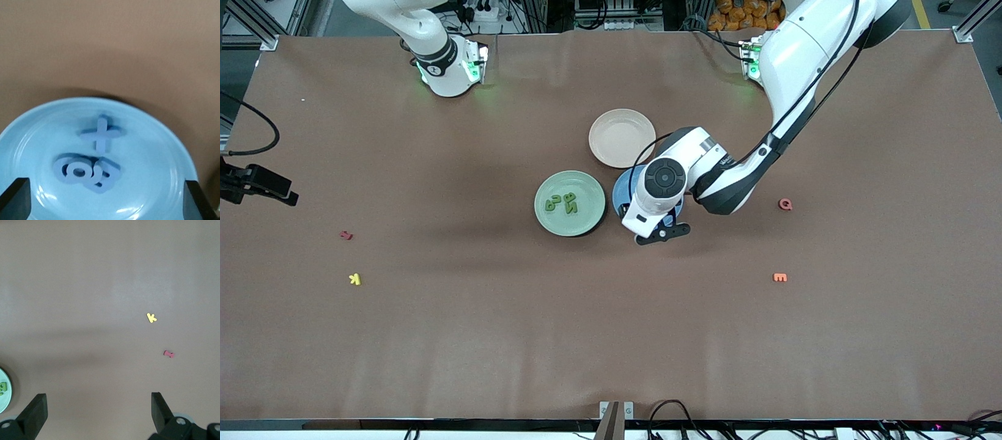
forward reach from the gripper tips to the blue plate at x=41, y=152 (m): 0.086
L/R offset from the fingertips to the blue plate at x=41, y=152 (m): left: 0.069
